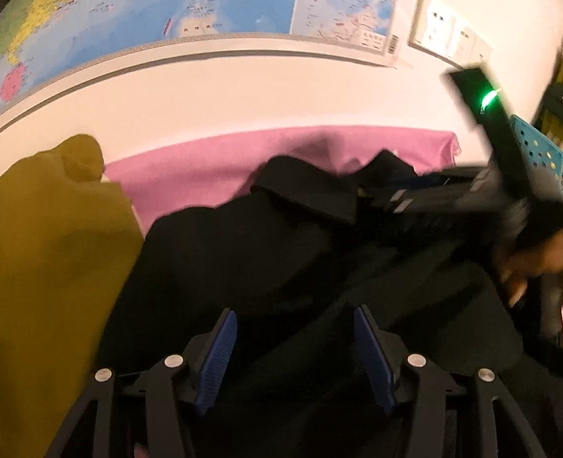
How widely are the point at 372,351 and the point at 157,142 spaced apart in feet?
0.871

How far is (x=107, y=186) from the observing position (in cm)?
14.5

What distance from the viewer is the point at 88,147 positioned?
0.175 meters

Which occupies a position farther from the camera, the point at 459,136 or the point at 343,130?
the point at 459,136

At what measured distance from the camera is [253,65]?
21.9 cm

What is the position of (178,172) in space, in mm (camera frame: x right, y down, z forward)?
(-108, -61, 246)

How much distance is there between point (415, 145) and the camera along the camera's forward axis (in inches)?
15.02

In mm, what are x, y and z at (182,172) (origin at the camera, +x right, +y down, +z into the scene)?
(-105, -61, 247)

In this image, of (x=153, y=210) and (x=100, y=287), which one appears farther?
(x=153, y=210)

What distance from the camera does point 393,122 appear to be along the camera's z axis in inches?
13.73

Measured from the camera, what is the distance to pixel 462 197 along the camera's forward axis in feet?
0.463

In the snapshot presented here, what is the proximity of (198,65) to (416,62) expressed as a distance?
30.3 centimetres

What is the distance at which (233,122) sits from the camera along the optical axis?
0.259 m

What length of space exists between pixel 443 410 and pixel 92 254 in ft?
0.539

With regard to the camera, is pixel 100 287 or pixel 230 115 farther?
pixel 230 115

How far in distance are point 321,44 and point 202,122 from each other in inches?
6.18

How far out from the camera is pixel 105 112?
18.2 centimetres
